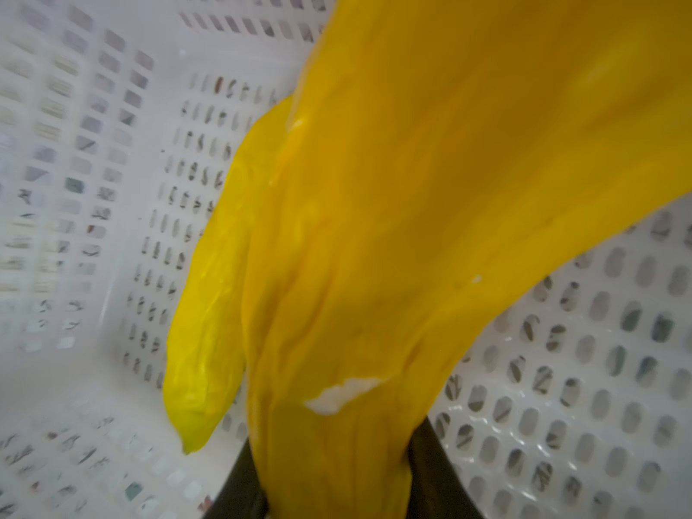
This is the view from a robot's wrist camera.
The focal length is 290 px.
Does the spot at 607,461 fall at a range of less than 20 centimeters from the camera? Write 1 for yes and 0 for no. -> 1
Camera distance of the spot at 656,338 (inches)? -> 4.2 inches
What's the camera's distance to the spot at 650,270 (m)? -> 0.107 meters
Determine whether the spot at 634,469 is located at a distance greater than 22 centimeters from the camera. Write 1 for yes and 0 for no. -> 0
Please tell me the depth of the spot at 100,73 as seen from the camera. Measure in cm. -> 14.0 centimeters
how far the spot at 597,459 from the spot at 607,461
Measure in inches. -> 0.1 inches
